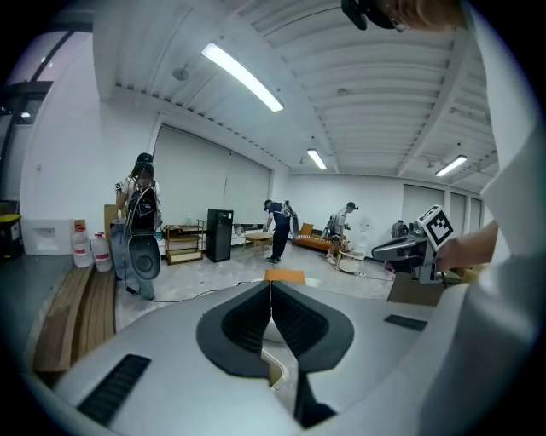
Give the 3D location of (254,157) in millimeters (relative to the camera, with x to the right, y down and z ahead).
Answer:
(-484, -1825, 3531)

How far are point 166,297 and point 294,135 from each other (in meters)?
3.703

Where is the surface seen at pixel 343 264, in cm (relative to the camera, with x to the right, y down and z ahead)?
(169.1, 104.5, 269.8)

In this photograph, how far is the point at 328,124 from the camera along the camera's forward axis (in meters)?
1.995

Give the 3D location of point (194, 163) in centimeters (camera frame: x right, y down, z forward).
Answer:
(-165.8, -124.5, 242.7)

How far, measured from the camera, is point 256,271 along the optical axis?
2.337 m

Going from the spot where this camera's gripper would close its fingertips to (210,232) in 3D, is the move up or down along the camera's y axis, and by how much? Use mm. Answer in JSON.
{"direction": "down", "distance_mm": 191}

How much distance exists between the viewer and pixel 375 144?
7.045 ft

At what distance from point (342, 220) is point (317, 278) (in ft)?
5.251

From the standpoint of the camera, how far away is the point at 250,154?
3.386 m

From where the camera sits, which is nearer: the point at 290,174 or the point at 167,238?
the point at 167,238

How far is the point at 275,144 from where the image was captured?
126.04 inches

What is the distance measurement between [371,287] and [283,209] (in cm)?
234.1

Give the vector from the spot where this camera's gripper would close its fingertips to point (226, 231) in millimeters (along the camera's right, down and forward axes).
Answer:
(-905, 172, 2385)

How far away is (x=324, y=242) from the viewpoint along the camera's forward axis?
3.848 m

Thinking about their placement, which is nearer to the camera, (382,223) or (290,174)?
(382,223)

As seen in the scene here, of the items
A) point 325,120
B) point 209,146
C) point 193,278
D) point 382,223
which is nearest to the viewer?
point 193,278

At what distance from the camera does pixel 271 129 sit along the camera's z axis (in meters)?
2.509

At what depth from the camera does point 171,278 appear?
1544 mm

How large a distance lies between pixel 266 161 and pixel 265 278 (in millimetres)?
3595

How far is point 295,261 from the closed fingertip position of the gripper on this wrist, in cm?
315.8

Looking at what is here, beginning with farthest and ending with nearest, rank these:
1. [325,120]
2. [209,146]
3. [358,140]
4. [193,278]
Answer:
1. [209,146]
2. [358,140]
3. [325,120]
4. [193,278]

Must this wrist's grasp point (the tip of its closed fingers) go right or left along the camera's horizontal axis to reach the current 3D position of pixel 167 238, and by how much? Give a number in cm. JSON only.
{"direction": "left", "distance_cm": 186.1}

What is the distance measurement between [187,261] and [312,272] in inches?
100.16

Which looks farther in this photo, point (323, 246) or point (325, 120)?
point (323, 246)

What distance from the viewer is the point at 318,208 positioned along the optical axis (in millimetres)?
4510

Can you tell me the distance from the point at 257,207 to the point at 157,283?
336.9 cm
